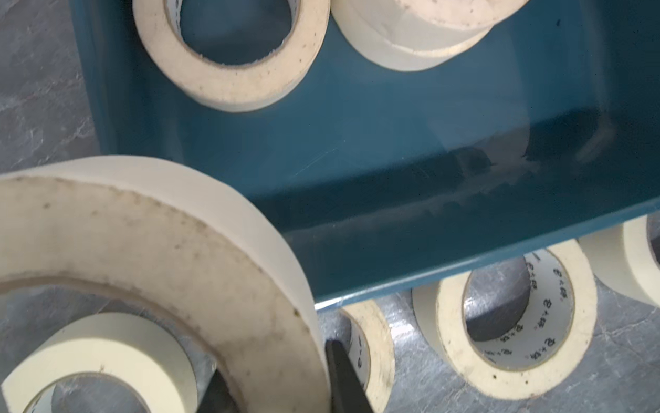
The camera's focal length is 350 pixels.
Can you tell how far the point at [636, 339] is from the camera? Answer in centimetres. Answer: 32.9cm
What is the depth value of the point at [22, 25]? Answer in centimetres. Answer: 19.7cm
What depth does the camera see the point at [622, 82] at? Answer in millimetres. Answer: 275mm
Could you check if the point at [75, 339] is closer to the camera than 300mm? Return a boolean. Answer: True
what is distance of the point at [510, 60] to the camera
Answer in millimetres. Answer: 275mm
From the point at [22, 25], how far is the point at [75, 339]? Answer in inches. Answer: 7.6in
